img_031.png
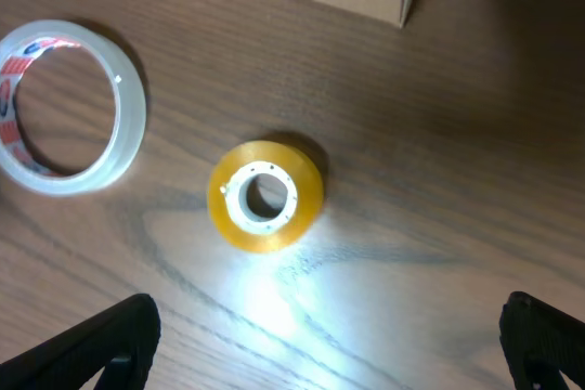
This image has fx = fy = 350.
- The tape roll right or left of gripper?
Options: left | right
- left
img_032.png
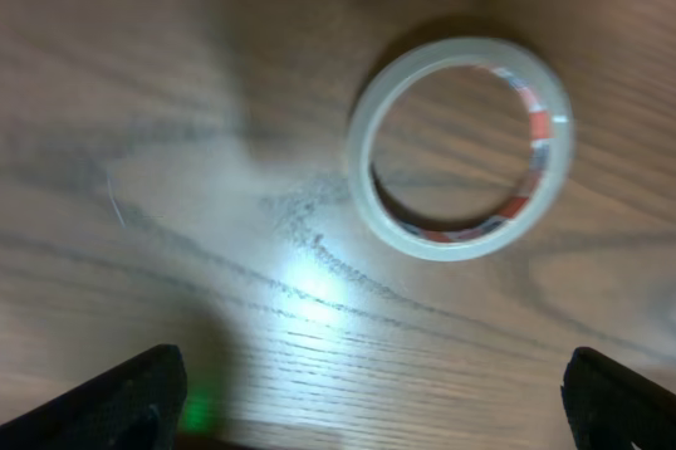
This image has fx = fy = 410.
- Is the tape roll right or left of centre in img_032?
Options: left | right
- right
